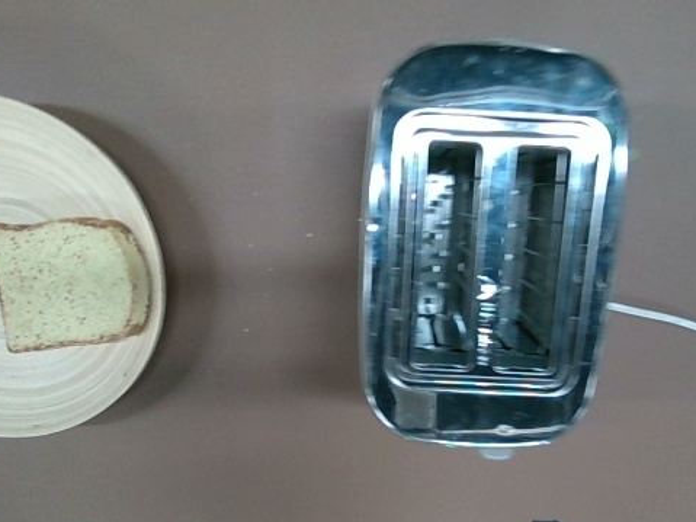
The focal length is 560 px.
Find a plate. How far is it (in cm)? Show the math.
Pixel: (10, 165)
Edge pixels: (49, 115), (49, 432)
Size in the image = 432 - 115 = 317 px
Real size: about 28.3 cm
Distance = focal length * real size / size in the image = 560 * 28.3 / 317 = 50.0 cm
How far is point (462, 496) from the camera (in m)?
0.575
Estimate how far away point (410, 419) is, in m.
0.366
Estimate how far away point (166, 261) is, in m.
0.526
